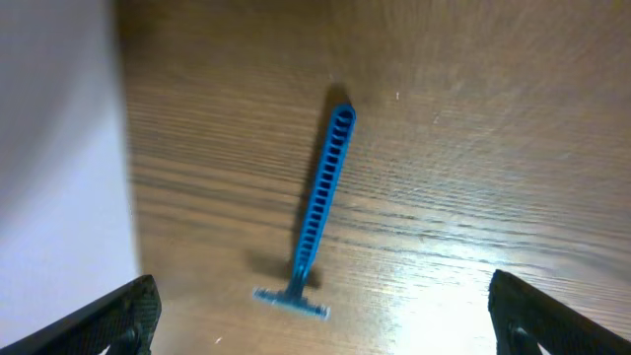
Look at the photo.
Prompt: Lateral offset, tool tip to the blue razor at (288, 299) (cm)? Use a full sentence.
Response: Seen from the wrist camera, the blue razor is offset from the fingertips by 1.4cm left.

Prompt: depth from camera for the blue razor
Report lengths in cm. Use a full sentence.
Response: The blue razor appears at a camera distance of 17.7cm.

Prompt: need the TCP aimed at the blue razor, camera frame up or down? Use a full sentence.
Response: Pointing the TCP at the blue razor means moving it in the image down.

